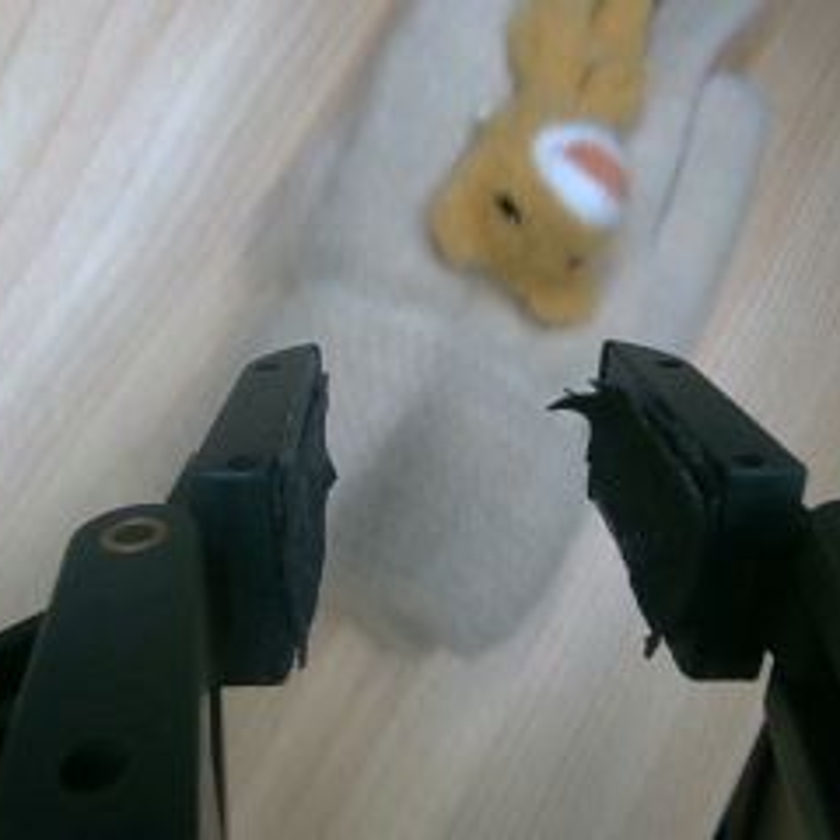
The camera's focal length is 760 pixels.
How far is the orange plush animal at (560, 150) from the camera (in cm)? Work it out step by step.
True size ≈ 2.8 cm
Opposite edges: (483, 127), (624, 170)
Size in pixels = √((624 - 483)² + (170 - 127)²) = 147 px
Depth = focal length · true size / size in pixels = 760 · 2.8 / 147 = 14.5 cm
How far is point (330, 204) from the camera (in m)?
0.159
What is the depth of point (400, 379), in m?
0.151
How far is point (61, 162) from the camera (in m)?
0.180
